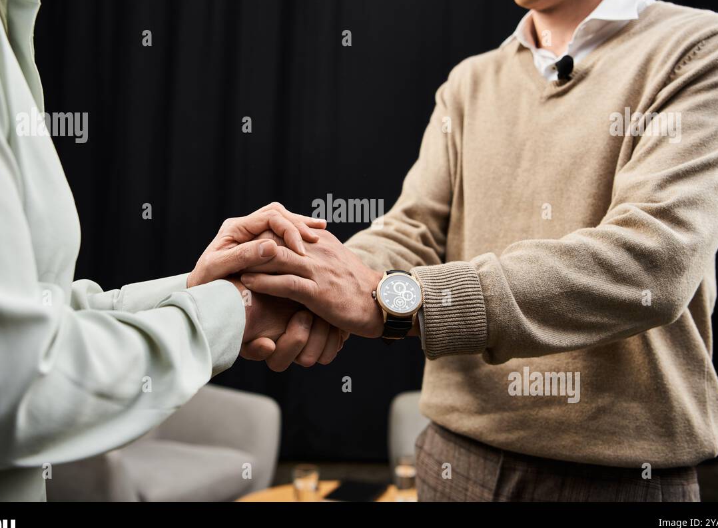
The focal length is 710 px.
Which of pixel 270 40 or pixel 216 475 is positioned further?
pixel 270 40

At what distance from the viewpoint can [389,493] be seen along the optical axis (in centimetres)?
246

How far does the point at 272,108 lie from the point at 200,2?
0.66m

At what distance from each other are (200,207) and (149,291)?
2.44 meters

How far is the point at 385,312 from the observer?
113cm

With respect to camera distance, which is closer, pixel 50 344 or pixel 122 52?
pixel 50 344

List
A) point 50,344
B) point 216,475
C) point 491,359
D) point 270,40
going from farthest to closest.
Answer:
point 270,40, point 216,475, point 491,359, point 50,344

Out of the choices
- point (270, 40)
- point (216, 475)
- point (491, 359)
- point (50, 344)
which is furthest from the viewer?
point (270, 40)

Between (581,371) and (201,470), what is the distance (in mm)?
2203

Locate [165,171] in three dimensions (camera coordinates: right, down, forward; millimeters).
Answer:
(-908, -434, 3324)

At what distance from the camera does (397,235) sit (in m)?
1.41

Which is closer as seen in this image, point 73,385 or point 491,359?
point 73,385

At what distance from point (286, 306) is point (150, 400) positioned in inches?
18.3

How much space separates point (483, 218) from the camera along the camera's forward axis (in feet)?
4.39

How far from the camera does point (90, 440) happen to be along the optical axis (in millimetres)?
714

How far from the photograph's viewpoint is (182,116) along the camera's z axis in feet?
11.8

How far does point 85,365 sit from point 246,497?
6.59 feet

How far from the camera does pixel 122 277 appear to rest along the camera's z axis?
2.52 metres

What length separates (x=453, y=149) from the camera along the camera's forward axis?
4.81 ft

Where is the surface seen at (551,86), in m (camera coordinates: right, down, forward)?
(0.35, -0.33, 1.31)

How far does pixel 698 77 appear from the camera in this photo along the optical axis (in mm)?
1140

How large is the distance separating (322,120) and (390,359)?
4.87 ft

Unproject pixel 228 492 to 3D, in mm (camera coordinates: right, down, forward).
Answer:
(-560, 982, 3093)
